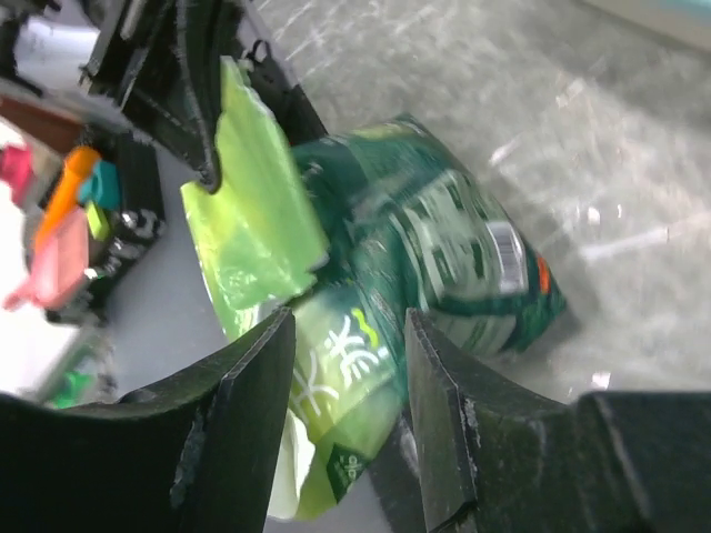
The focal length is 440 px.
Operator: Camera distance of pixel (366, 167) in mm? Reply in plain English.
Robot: Looks like 262 mm.
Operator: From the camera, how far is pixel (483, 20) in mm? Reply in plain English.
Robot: I'd estimate 371 mm.
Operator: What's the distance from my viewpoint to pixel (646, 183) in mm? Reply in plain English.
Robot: Estimated at 269 mm.
